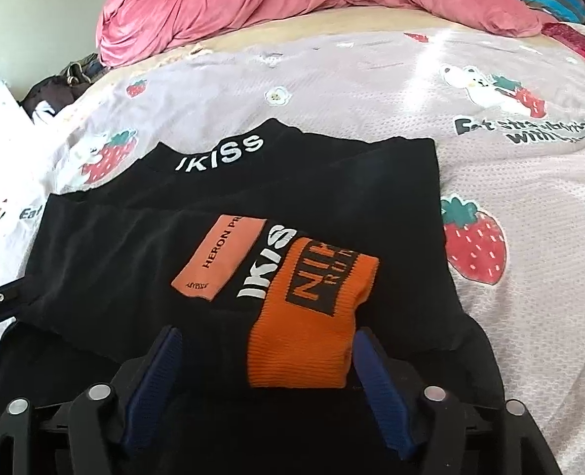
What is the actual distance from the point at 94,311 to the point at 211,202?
12.8 centimetres

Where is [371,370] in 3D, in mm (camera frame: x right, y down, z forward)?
(27, 44, 93)

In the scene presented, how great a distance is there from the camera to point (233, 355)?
150mm

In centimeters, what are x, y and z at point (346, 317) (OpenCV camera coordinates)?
(2.7, 4.0, 14.6)

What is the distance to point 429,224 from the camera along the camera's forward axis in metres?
0.18

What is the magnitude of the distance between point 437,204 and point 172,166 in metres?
0.25

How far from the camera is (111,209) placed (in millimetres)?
260

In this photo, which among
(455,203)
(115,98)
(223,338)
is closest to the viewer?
(223,338)

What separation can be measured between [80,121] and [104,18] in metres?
0.80

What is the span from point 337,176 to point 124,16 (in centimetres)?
126.9

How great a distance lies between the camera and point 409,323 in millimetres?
145

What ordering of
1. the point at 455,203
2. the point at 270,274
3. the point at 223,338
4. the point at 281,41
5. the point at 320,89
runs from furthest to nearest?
the point at 281,41, the point at 320,89, the point at 455,203, the point at 270,274, the point at 223,338

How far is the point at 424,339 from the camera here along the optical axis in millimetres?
138

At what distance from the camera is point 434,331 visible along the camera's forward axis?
13.9 centimetres

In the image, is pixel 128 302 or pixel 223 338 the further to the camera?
pixel 128 302

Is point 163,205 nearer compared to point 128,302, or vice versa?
point 128,302

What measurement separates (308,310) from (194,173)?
18.8 cm

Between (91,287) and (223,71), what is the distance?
0.43m

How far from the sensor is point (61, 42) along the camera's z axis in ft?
4.96

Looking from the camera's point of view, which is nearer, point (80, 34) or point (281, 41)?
point (281, 41)

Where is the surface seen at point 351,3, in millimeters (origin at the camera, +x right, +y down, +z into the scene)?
(244, -888, 881)

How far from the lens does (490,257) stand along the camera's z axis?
0.17m

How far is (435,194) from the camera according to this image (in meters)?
0.20
